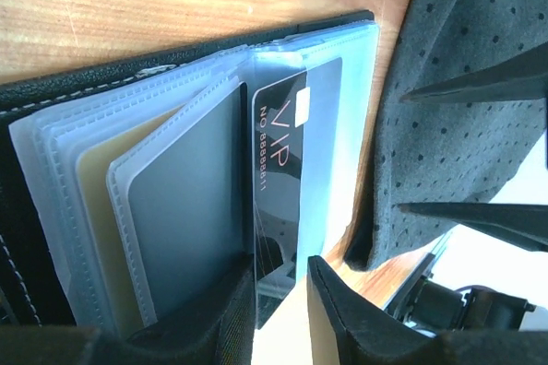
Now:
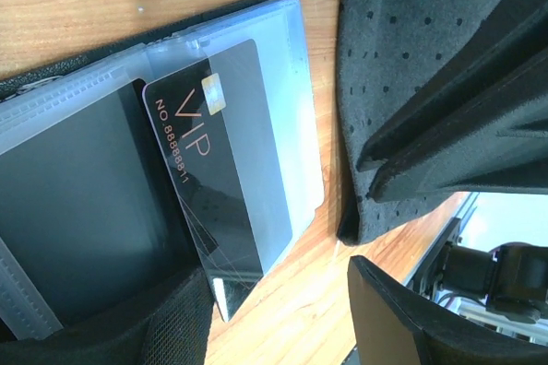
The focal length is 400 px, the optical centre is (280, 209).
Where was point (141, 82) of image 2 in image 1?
[245, 86]
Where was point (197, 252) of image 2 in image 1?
[254, 258]
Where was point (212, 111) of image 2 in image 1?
[297, 124]
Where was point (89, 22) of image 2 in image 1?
[207, 14]
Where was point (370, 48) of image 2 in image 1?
[412, 82]
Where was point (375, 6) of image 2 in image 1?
[428, 44]
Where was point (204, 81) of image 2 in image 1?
[298, 93]
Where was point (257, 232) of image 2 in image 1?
[299, 248]
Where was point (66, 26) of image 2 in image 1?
[187, 14]
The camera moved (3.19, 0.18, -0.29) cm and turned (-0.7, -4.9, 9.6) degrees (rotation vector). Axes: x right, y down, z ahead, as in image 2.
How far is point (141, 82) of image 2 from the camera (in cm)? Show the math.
Match in image 1: (245, 86)
Lens distortion: small
Without the rotation = (245, 86) rotated by (0.7, 4.9, -9.6) degrees = (259, 86)
Parallax in x = 259 - 141 = 118 px
Pixels from centre = 259 - 280 = -21 px
Depth = (focal length * move right - pixels from centre * move ahead) / parallax = (400 * 3.19 - (-21) * (-0.29)) / 118 = (1276 - 6.09) / 118 = 1269.91 / 118 = 10.8 cm
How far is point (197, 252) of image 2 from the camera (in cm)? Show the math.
Match in image 1: (254, 258)
Lens distortion: small
Without the rotation = (254, 258) rotated by (0.7, 4.9, -9.6) degrees = (296, 254)
Parallax in x = 296 - 197 = 99 px
Pixels from centre = 296 - 280 = 16 px
Depth = (focal length * move right - pixels from centre * move ahead) / parallax = (400 * 3.19 - 16 * (-0.29)) / 99 = (1276 - (-4.64)) / 99 = 1280.64 / 99 = 12.9 cm
